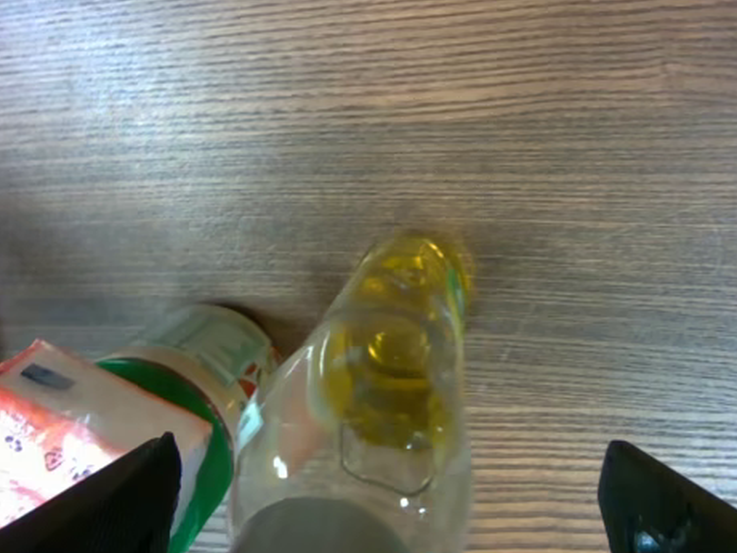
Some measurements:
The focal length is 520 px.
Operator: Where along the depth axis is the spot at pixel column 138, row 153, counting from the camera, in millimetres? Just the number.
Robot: 218
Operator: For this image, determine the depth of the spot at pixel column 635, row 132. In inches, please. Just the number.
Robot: 7.1
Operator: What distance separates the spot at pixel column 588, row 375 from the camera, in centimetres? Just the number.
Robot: 20.8
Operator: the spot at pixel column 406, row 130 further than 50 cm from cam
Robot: no
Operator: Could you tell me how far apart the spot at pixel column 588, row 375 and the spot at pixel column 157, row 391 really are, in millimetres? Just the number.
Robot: 161
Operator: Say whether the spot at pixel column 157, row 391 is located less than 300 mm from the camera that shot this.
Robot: yes
